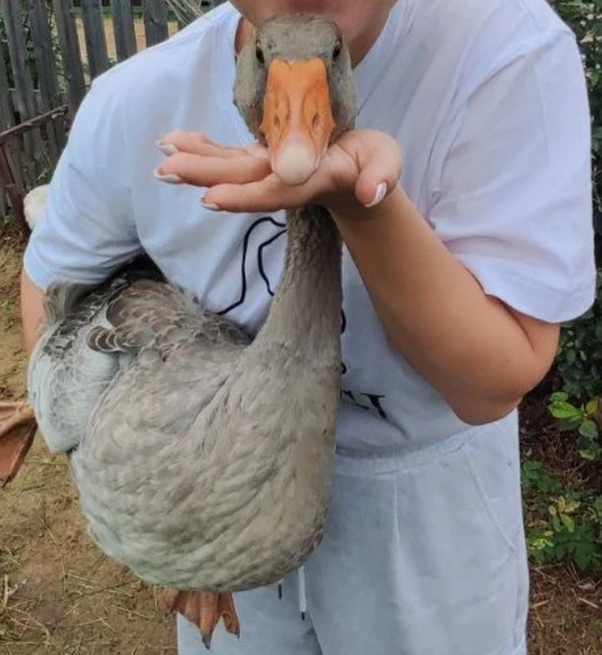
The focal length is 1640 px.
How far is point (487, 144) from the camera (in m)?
1.156
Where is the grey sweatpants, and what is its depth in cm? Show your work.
Location: (405, 561)
Edges: (180, 653), (520, 496)
Apparent span = √((520 − 180)² + (653 − 496)²) = 374 px
Real span ≈ 32.0 cm
Distance from the camera = focal length × real span ÷ apparent span = 1640 × 32.0 ÷ 374 = 140.3 cm
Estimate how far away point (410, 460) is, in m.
1.342
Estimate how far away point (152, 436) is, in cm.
123.0
